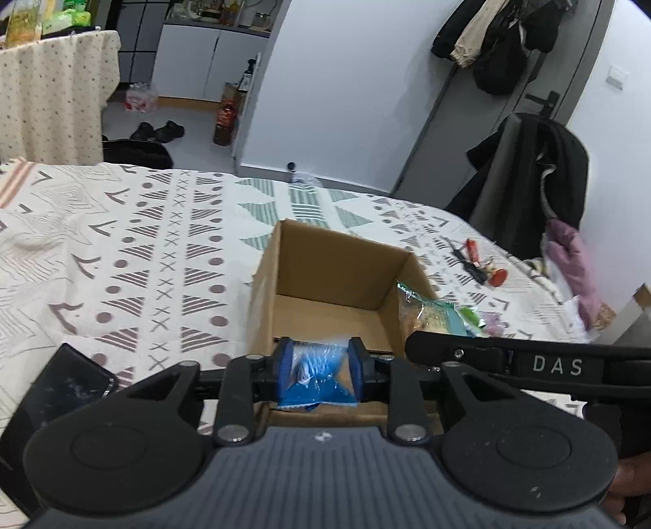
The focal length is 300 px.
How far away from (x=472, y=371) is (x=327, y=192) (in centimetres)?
54.1

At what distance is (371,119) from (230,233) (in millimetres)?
1326

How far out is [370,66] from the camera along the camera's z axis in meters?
1.218

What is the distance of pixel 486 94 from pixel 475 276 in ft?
3.736

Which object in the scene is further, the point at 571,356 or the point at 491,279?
the point at 491,279

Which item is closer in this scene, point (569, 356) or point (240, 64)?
point (569, 356)

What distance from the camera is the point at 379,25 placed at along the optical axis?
41.76 inches

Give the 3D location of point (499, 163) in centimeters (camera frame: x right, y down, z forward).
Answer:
(48.9, -29.5, 69.1)

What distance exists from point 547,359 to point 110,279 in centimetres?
38.3

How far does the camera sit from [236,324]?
11.73 inches

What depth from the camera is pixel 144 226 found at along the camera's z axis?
37.0cm

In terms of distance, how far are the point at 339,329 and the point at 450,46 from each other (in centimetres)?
144.2

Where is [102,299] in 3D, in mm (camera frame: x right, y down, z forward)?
(-232, 30, 259)

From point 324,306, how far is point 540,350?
27.7cm

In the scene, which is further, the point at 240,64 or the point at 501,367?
the point at 240,64

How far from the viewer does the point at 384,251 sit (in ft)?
1.072

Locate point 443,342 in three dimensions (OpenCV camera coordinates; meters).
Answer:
(0.059, 0.035, 0.135)

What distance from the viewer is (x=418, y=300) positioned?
0.192 m

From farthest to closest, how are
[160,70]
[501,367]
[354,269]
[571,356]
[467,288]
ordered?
[160,70], [467,288], [354,269], [501,367], [571,356]

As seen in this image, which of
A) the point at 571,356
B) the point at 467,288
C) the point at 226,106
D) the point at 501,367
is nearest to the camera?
the point at 571,356

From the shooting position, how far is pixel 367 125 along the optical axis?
4.771 feet

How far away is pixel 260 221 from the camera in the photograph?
455mm

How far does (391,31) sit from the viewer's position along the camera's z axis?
108.9cm
